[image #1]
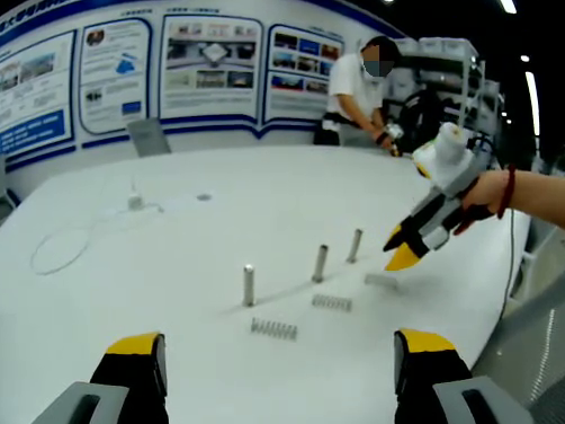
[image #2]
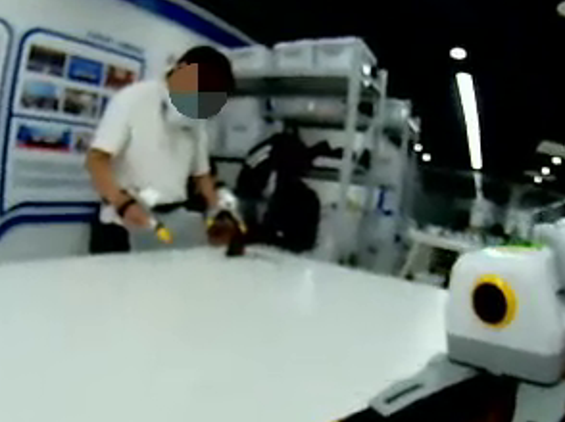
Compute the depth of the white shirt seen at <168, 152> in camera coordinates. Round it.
Around 154 cm
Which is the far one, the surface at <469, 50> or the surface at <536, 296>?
The surface at <469, 50>
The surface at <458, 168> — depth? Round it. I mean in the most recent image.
Around 718 cm
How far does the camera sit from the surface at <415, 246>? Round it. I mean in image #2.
Around 536 cm
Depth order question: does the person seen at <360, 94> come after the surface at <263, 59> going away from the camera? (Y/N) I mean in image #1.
N
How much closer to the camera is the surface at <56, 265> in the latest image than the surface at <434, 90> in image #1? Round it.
186 cm
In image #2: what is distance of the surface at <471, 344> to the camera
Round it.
Around 20 cm
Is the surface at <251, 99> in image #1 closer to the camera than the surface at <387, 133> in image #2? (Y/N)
Y
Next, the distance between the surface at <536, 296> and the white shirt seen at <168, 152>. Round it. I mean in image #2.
Around 151 cm
